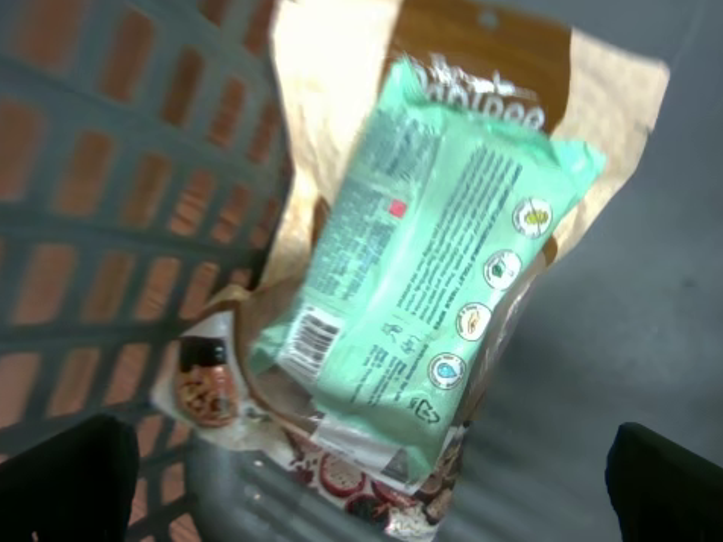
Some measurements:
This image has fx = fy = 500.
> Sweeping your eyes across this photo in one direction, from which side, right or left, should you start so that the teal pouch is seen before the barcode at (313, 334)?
right
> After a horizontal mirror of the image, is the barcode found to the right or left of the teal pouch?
right
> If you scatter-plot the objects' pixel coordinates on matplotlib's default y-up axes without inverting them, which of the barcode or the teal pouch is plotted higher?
the barcode
